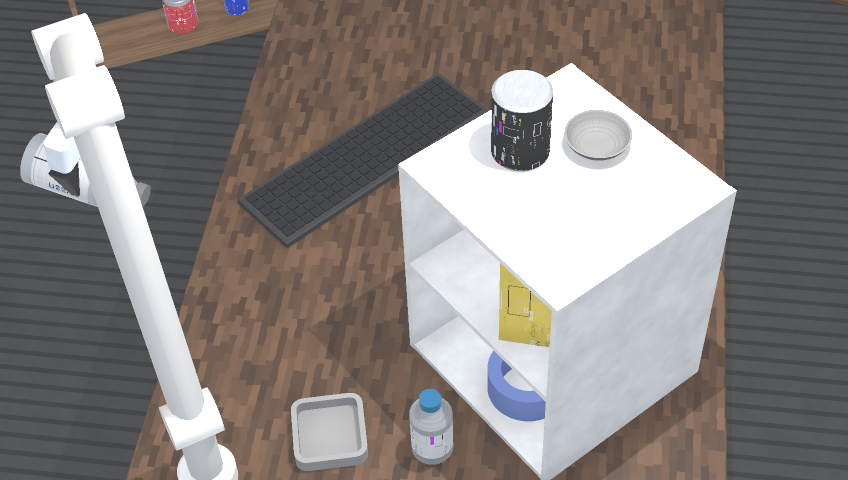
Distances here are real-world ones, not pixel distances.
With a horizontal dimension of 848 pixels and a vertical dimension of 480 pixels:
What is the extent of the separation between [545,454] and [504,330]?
0.603 feet

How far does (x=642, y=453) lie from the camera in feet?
6.135

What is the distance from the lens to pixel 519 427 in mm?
1893

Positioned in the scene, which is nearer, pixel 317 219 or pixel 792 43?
pixel 317 219

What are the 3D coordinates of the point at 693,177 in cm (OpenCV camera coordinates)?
(33.3, -7.7, 167.7)

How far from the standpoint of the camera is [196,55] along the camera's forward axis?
335.0 cm

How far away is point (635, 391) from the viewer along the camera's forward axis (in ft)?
6.066

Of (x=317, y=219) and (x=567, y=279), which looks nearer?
(x=567, y=279)

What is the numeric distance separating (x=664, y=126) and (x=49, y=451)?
4.340 feet

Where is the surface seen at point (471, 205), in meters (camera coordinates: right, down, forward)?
(0.058, -0.042, 1.659)

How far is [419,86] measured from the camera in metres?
2.338

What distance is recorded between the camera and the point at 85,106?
1422 millimetres

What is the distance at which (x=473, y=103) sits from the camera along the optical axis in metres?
2.304

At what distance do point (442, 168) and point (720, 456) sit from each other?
1.865 ft

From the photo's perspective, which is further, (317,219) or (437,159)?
(317,219)

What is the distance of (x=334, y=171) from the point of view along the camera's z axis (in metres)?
2.210

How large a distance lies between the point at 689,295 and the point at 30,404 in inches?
58.39
